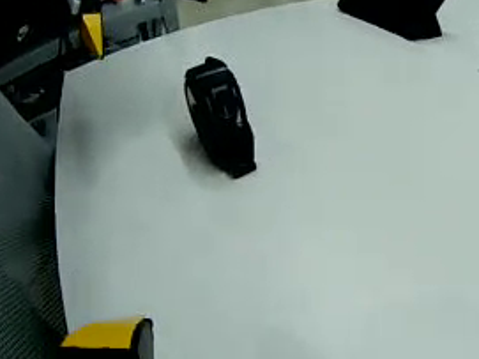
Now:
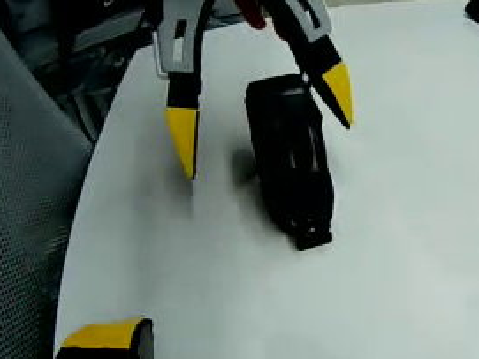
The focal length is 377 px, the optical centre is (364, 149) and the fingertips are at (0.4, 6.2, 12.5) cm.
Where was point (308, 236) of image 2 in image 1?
[240, 169]
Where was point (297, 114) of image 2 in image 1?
[224, 81]
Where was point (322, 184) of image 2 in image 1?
[245, 131]
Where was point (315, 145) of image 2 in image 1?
[238, 105]
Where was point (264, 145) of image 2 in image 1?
[202, 117]
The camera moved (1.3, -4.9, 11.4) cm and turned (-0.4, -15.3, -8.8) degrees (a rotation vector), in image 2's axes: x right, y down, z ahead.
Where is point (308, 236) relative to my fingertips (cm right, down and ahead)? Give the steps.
In image 1: (240, 169)
Lens distortion: small
With the camera's turn undone = (240, 169) rotated by (0.4, 15.3, 8.8) degrees = (343, 155)
Parallax in y = 155 - 236 = -81 px
Pixels from centre = 155 - 149 = 6 px
Depth = (focal length × move down - pixels from centre × move ahead) / parallax = (377 × (-4.9) - 6 × 11.4) / (-81) = (-1847.3 - 68.4) / (-81) = -1915.7 / (-81) = 23.7 cm
Right of the camera ≈ -3.6 cm
Down from the camera ≈ 5.6 cm
Offset = (right, down, depth) - fingertips = (-3.6, 5.6, 23.7) - (0.4, 6.2, 12.5) = (-4.0, -0.6, 11.2) cm
Would the fingertips close on that exact spot? no
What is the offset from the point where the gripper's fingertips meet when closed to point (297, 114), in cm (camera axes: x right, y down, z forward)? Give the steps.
In image 1: (224, 81)
Lens distortion: too large to triangulate
Depth ≈ 22.0 cm
Right of the camera = (x - centre x) × depth / focal length = (297 - 364) × 22.0 / 377 = -3.9 cm
Down from the camera = (y - centre y) × depth / focal length = (114 - 149) × 22.0 / 377 = -2.0 cm
Offset = (right, down, depth) - fingertips = (-3.9, -2.0, 22.0) - (0.4, 6.2, 12.5) = (-4.3, -8.2, 9.5) cm
Would the fingertips close on that exact spot? no
